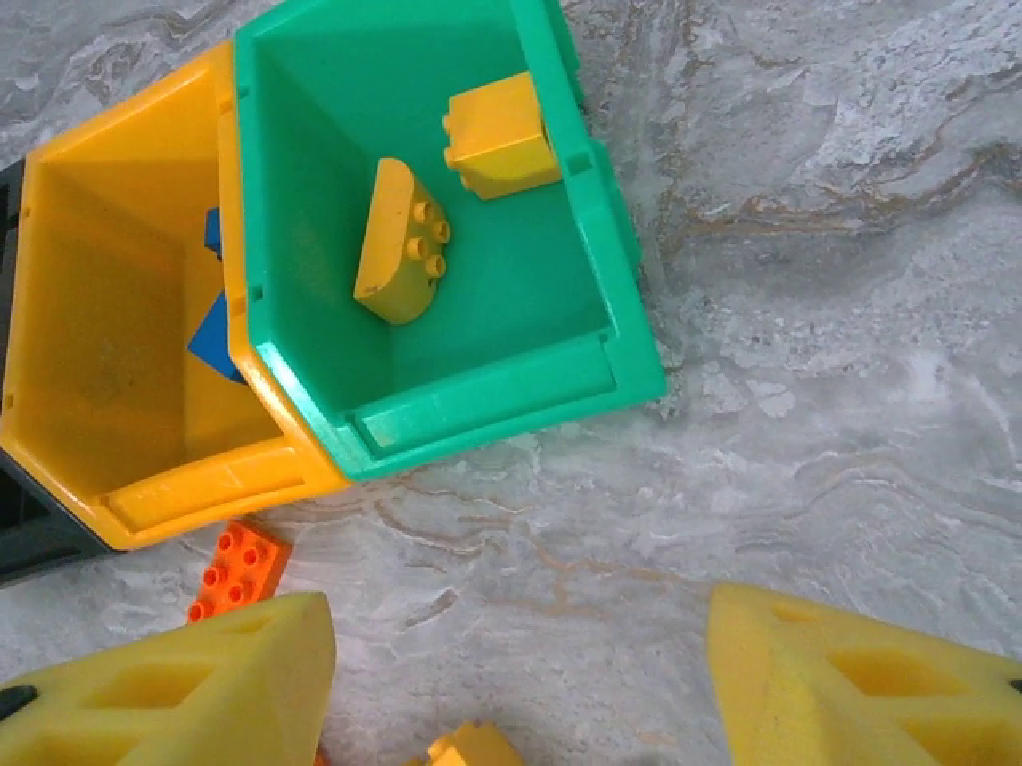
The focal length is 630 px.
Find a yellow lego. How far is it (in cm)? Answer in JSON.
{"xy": [502, 155], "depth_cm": 24.6}
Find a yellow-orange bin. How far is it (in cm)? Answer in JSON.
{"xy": [157, 447], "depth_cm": 28.8}
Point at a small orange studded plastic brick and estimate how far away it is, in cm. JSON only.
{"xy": [249, 559], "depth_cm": 26.5}
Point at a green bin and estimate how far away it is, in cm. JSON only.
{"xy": [348, 107], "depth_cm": 27.7}
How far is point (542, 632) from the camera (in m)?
0.223
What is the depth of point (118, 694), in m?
0.068
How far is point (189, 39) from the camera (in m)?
0.396
